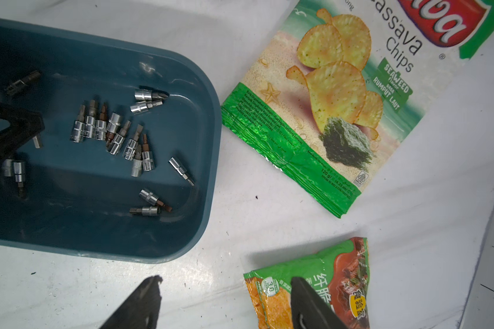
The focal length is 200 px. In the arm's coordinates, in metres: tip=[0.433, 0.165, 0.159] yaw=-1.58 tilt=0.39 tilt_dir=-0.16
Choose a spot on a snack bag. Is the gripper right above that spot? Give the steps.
Snack bag: at (344, 81)
Going straight down, the gripper lands at: (220, 211)
Error right in the image ≈ 0.130 m
Error up in the image ≈ 0.135 m
Image right, in the arm's axes = (cos(yaw), sin(yaw)) = (cos(-1.58), sin(-1.58)) = (-0.009, -1.000)
Image up, in the arm's axes = (-sin(yaw), cos(yaw)) = (1.000, -0.009)
Move = error right * image right + error up * image up = 0.130 * (-0.009, -1.000) + 0.135 * (1.000, -0.009) = (0.134, -0.131) m
New position = tip + move = (0.433, 0.165) + (0.134, -0.131) = (0.567, 0.034) m
Distance to move = sqrt(0.134^2 + (-0.131)^2) = 0.187 m
Lined up (within 0.02 m)? 0.187 >= 0.02, so no
